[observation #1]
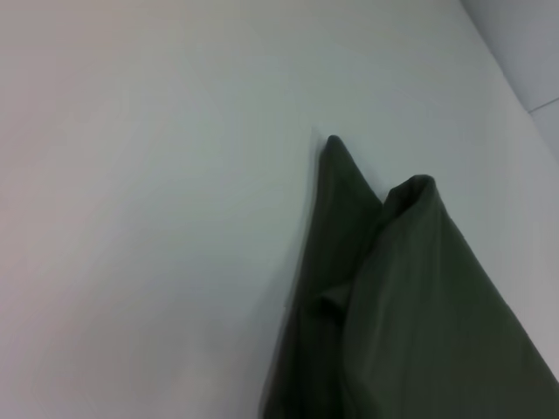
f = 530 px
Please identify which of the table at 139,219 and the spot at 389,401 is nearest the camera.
the table at 139,219

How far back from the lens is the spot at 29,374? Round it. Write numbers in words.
six inches

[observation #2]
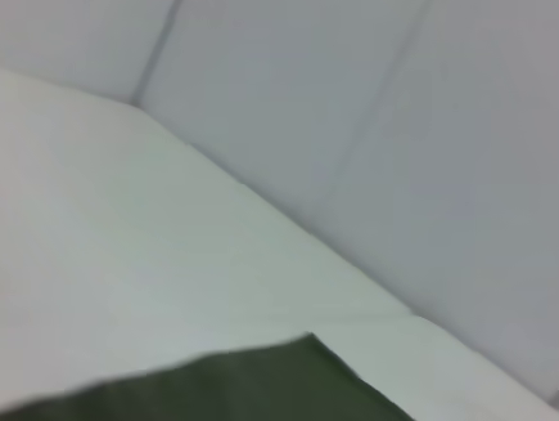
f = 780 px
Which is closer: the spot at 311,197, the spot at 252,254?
the spot at 252,254

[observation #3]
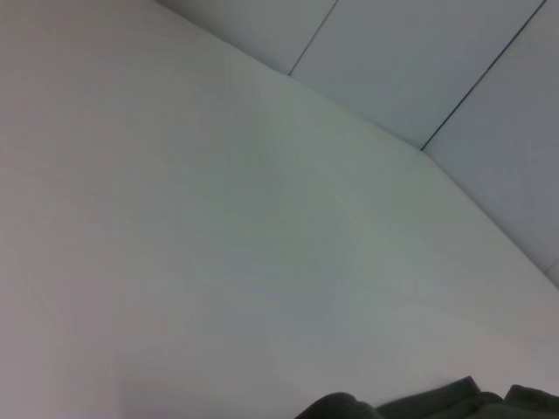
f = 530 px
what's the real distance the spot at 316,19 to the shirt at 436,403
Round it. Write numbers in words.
twenty-eight inches

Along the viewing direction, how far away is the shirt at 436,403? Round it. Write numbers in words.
fourteen inches

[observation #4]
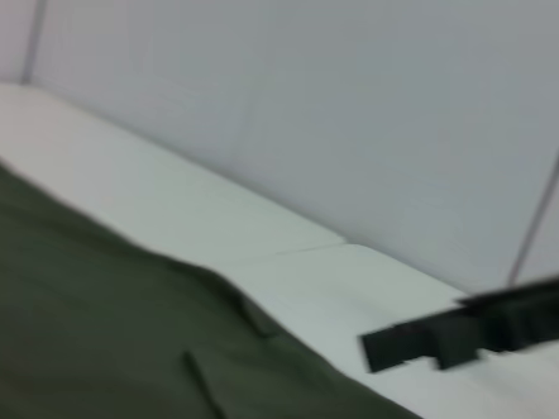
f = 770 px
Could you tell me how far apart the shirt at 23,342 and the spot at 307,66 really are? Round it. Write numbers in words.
twenty-four inches

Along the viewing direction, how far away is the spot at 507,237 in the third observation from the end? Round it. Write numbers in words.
thirty-eight inches

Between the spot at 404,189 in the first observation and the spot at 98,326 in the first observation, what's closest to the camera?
the spot at 98,326 in the first observation

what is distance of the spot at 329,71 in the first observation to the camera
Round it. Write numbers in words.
fourteen inches

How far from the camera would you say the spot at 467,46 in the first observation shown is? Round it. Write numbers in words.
twenty-nine inches

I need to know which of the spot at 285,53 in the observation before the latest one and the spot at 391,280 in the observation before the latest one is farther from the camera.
the spot at 285,53 in the observation before the latest one

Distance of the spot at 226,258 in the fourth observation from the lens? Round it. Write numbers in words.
twenty-eight inches

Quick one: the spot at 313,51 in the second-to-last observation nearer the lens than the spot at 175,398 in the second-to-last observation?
no

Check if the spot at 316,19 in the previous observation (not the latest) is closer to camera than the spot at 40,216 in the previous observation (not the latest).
no

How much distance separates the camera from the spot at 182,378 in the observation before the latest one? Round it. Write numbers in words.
nine inches

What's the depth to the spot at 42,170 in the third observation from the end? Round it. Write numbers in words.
thirty inches

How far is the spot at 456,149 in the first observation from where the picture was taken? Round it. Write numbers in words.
twenty-one inches

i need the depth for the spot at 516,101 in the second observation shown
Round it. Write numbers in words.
thirty-eight inches

